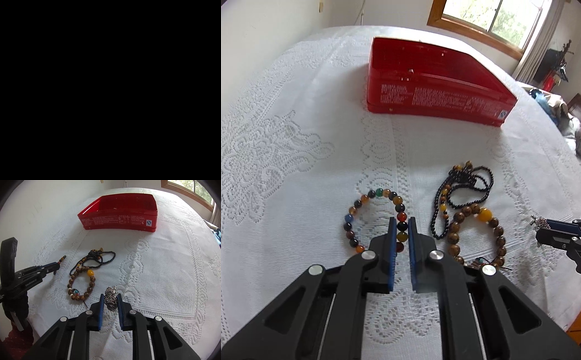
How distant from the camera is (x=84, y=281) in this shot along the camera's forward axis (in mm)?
179

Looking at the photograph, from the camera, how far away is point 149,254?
167mm

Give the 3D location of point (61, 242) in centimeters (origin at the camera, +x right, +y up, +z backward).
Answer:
(-19.4, 12.8, -28.5)

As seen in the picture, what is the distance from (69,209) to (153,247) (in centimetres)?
76.0

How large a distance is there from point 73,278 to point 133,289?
13.2 cm

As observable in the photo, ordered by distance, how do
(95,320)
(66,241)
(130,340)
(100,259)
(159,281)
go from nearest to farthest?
(95,320) → (130,340) → (159,281) → (100,259) → (66,241)

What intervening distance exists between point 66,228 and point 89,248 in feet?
0.818

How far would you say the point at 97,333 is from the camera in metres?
0.126

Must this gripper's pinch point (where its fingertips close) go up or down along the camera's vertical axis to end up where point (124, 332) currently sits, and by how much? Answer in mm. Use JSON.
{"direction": "down", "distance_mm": 60}

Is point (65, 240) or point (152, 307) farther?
point (65, 240)

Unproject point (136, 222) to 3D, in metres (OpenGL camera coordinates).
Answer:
(0.069, 0.137, -0.188)

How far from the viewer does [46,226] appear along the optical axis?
402 mm

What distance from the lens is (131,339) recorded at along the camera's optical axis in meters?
0.108

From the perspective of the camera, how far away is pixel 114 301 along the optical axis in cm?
11.4

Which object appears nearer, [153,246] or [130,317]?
[130,317]

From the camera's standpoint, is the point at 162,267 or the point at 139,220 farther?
the point at 139,220

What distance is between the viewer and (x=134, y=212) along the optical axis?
0.160m

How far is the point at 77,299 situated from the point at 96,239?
0.171 m

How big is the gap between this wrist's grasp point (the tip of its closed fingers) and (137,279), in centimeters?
6.1

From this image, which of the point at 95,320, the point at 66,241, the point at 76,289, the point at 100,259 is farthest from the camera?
the point at 66,241

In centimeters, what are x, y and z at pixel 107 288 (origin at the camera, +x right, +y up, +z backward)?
(-0.3, -2.1, -12.6)

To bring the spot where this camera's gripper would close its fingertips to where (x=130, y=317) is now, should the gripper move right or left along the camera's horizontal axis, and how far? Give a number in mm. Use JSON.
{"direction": "right", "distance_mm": 18}

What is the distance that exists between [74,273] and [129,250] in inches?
5.33

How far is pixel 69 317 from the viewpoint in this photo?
0.494 ft

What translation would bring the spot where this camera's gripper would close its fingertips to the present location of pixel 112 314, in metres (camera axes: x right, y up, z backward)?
(0.004, -0.033, -0.007)

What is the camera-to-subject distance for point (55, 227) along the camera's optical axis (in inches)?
16.49

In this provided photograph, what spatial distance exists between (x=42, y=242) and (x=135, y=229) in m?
0.542
